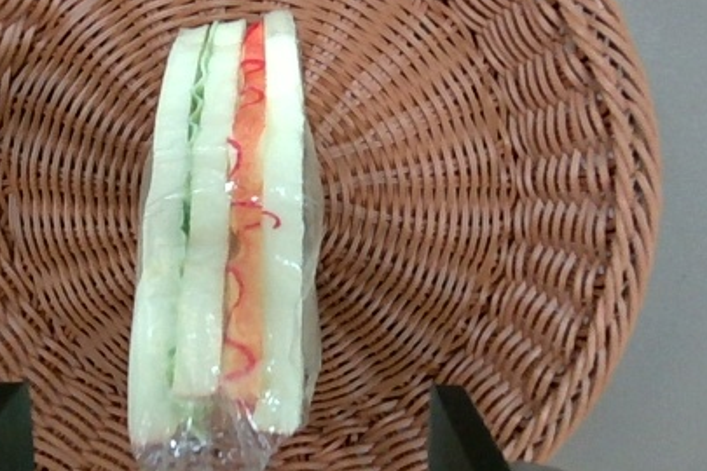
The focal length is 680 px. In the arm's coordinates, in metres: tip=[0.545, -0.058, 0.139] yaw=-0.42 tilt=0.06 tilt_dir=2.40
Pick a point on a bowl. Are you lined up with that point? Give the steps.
Bowl: pixel (491, 98)
Going straight down, the gripper lands at: (243, 365)
Gap right in the image ~ 0.089 m
Gap up in the image ~ 0.066 m
Image right, in the arm's axes = (cos(yaw), sin(yaw)) = (cos(-0.42), sin(-0.42)) = (0.913, -0.408)
Image up, in the arm's axes = (-sin(yaw), cos(yaw)) = (0.408, 0.913)
Move = gap right * image right + gap up * image up = 0.089 * (0.913, -0.408) + 0.066 * (0.408, 0.913) = (0.108, 0.024) m
Goal = tip + move = (0.545, -0.058) + (0.108, 0.024) = (0.653, -0.034) m
Length of the move = sqrt(0.108**2 + 0.024**2) = 0.111 m
Lined up (within 0.02 m)? 0.111 >= 0.02, so no
